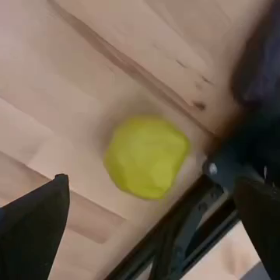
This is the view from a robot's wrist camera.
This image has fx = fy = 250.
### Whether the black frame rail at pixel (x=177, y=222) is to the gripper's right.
yep

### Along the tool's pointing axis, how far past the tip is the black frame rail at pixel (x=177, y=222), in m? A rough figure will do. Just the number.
0.14

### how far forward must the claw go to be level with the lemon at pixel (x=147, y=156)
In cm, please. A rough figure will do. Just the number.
9

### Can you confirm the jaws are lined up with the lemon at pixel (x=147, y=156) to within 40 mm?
yep

